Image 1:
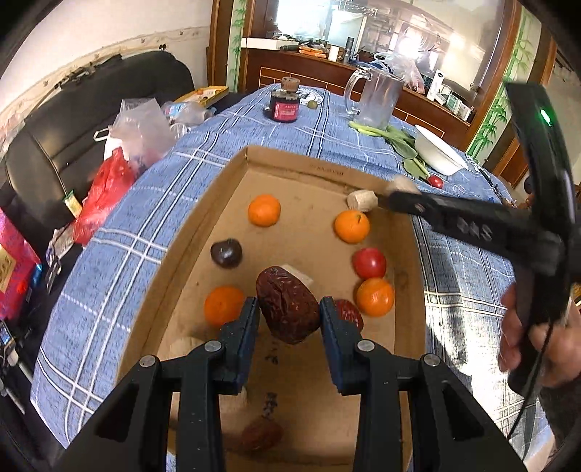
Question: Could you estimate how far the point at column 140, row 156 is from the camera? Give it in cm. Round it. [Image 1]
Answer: 53 cm

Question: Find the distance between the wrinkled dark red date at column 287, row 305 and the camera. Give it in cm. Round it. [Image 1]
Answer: 11 cm

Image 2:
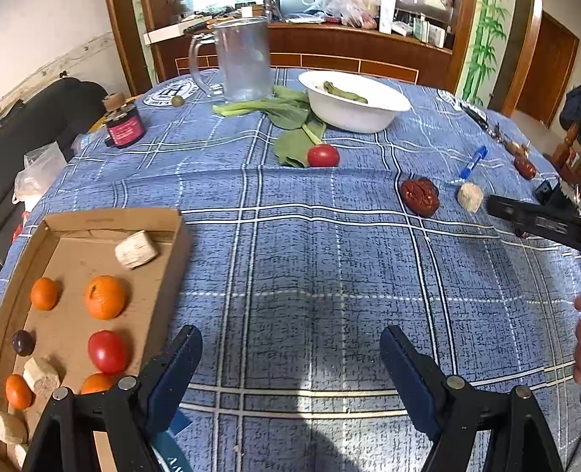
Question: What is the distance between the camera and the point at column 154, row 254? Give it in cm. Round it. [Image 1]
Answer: 18 cm

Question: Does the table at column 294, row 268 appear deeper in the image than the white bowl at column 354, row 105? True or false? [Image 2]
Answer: false

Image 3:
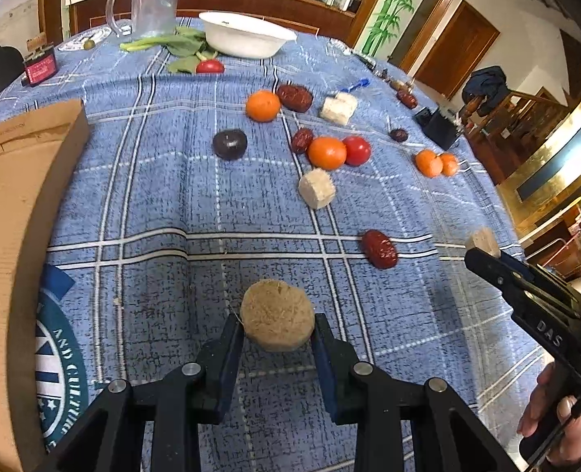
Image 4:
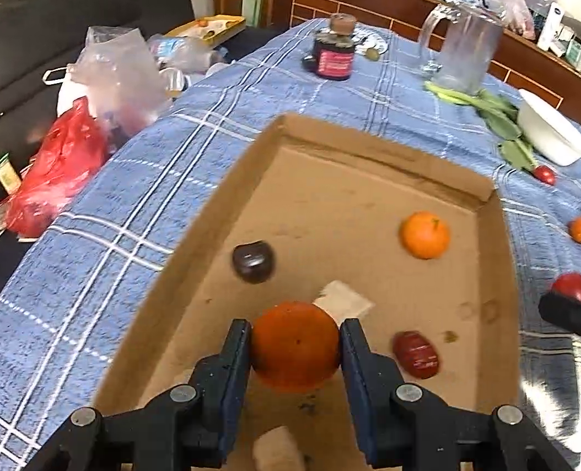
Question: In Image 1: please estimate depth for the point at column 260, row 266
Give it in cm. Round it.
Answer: 20 cm

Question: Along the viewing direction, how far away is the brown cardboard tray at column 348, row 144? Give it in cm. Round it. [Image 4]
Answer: 28 cm

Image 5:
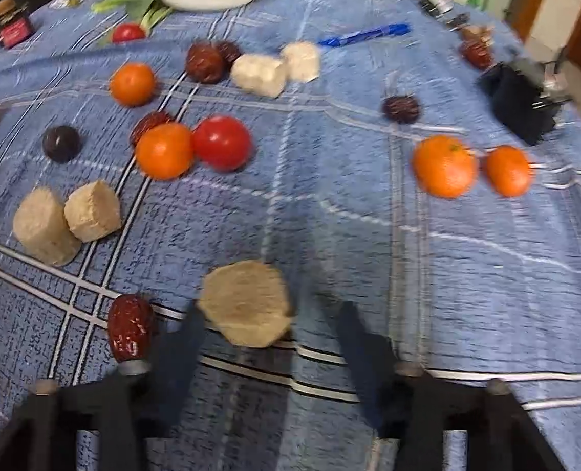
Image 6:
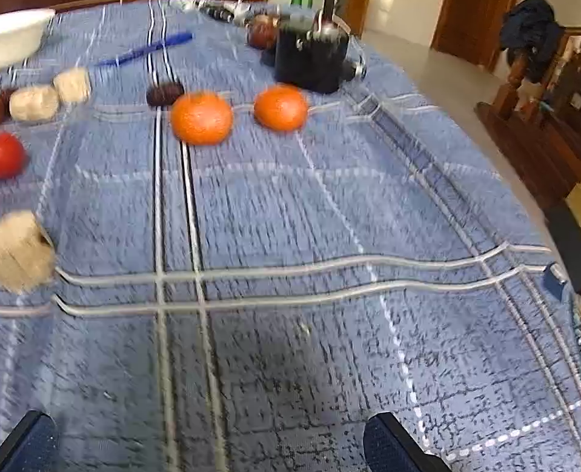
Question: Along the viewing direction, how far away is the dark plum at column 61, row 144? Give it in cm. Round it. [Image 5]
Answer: 15 cm

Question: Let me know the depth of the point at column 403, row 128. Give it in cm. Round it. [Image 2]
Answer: 34 cm

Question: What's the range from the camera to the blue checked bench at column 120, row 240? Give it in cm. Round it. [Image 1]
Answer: 18 cm

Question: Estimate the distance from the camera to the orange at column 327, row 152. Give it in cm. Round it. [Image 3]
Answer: 20 cm

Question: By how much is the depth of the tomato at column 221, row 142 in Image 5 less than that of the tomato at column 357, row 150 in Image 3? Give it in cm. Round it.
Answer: 7 cm

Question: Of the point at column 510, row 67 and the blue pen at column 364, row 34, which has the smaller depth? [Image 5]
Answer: the point at column 510, row 67

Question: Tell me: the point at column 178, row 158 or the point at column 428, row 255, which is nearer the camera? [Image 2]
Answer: the point at column 428, row 255

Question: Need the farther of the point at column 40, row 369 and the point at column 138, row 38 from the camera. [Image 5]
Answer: the point at column 138, row 38

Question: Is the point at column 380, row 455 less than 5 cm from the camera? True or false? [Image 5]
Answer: false

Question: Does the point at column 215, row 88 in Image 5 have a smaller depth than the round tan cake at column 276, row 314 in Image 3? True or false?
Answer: false

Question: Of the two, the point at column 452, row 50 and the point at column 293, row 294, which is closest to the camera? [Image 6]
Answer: the point at column 293, row 294

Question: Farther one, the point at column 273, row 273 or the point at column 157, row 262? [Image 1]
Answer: the point at column 157, row 262

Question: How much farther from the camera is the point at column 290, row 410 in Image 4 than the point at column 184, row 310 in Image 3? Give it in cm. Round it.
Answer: 4 cm

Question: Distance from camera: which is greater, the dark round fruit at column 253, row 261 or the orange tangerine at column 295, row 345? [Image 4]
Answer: the dark round fruit

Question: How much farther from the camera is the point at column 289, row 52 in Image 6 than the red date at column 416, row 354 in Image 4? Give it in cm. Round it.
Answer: 10 cm

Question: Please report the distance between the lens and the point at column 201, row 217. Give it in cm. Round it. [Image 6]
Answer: 17 cm

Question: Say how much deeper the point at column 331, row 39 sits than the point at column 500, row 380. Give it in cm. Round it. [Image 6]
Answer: 13 cm

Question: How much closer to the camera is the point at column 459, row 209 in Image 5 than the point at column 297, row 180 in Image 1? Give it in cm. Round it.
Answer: 11 cm

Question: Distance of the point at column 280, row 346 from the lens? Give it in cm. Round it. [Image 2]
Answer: 16 cm

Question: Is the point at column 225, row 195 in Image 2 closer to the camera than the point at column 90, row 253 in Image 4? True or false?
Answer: false

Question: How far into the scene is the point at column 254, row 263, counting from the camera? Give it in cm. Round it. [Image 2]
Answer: 20 cm

